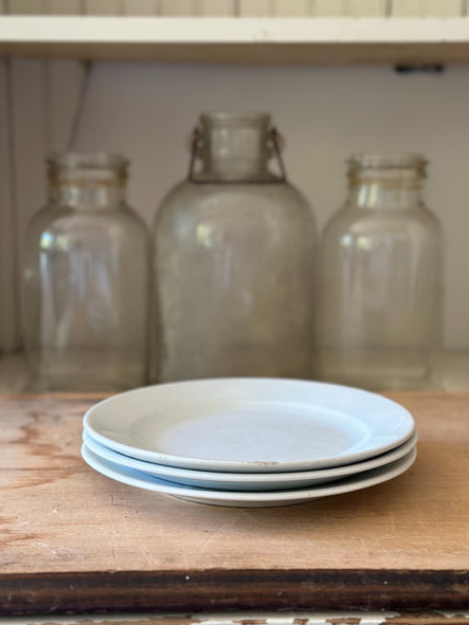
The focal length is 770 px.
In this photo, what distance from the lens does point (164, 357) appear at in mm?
1092

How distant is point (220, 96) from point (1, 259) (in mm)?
451

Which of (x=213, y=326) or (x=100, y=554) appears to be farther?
(x=213, y=326)

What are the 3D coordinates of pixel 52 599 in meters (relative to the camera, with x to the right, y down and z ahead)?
(-0.12, 0.19, 0.50)

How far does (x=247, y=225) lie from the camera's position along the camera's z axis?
1.05 metres

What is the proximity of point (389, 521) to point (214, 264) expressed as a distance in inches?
21.5

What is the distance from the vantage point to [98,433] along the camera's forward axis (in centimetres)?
65

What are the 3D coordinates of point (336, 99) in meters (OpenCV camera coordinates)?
(0.17, -0.35, 1.27)

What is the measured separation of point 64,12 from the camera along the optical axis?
3.80 ft

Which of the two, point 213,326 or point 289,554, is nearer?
point 289,554

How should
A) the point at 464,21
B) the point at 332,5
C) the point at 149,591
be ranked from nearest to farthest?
the point at 149,591 < the point at 464,21 < the point at 332,5

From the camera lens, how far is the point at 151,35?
975 millimetres

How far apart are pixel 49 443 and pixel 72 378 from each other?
0.32 m

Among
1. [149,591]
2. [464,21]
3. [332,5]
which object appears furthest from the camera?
[332,5]

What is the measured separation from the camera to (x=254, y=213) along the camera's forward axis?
105 cm

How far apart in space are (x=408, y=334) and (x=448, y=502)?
503 millimetres

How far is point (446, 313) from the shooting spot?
1335mm

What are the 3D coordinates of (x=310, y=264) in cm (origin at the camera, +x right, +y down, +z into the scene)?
(11, -7, 110)

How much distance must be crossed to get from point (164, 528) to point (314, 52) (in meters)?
0.76

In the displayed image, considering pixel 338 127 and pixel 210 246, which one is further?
pixel 338 127

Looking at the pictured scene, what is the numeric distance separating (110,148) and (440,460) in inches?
31.8

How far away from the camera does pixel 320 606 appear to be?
0.50 metres

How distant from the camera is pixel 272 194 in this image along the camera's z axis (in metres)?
1.06
